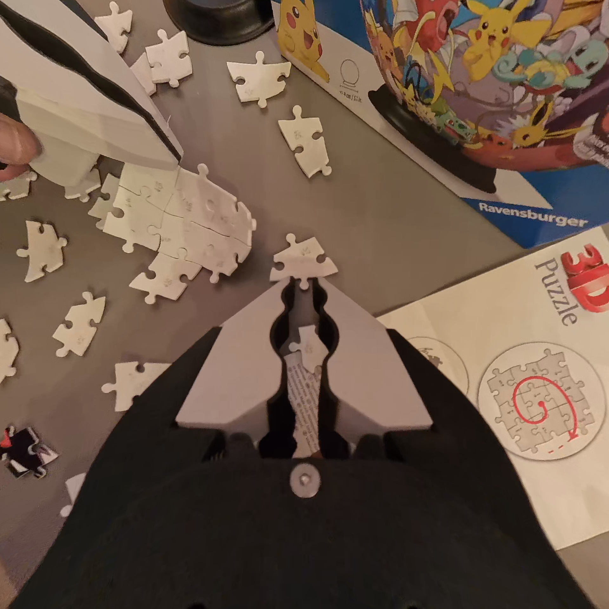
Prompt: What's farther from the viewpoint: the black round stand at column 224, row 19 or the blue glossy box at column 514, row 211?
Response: The black round stand

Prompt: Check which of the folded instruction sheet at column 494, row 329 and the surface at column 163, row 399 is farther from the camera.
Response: The folded instruction sheet at column 494, row 329

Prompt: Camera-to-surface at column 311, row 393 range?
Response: Around 0.152 m

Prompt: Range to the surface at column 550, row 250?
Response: Around 0.142 m

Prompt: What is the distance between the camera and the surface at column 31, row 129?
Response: Around 0.112 m

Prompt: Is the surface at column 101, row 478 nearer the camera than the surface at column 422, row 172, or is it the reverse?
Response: The surface at column 101, row 478

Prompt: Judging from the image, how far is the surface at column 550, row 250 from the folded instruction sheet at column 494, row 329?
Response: Around 0.053 m

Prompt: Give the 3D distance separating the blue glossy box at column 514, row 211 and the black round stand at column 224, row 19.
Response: Around 0.204 m

